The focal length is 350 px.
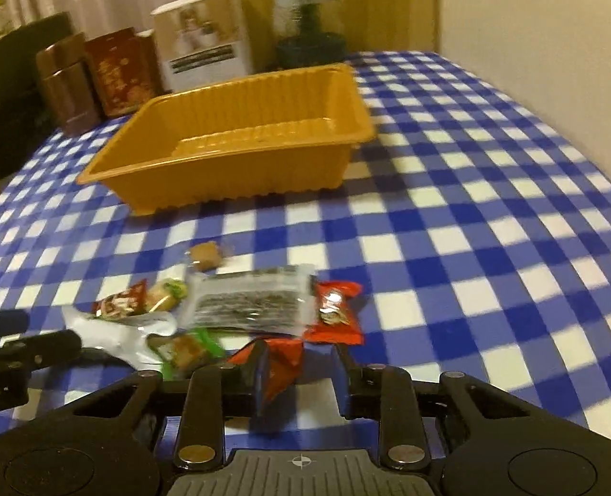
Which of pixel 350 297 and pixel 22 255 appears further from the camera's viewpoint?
pixel 22 255

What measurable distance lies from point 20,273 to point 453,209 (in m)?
0.441

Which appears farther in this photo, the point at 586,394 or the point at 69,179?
the point at 69,179

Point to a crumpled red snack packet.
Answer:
(278, 360)

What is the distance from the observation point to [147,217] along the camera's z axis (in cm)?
33.8

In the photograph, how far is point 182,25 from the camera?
46.5cm

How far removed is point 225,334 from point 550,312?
0.221 m

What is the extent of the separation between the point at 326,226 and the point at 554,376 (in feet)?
0.669

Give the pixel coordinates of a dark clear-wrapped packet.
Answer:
(250,308)

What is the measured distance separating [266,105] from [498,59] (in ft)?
1.287

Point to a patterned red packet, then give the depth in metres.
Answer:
[336, 312], 0.209 metres

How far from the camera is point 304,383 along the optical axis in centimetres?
19.3

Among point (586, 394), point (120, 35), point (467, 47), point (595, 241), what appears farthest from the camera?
point (467, 47)

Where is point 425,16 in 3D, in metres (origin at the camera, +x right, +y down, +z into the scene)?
(0.254, -0.492, 0.609)

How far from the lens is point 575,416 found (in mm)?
145

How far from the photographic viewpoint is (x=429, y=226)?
0.275 m

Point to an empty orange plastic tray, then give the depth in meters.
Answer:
(230, 181), 0.312 meters

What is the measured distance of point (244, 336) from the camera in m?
0.221

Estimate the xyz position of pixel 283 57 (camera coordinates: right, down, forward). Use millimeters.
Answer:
(-38, -339, 568)

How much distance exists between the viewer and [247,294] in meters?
0.217

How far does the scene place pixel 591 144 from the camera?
320mm
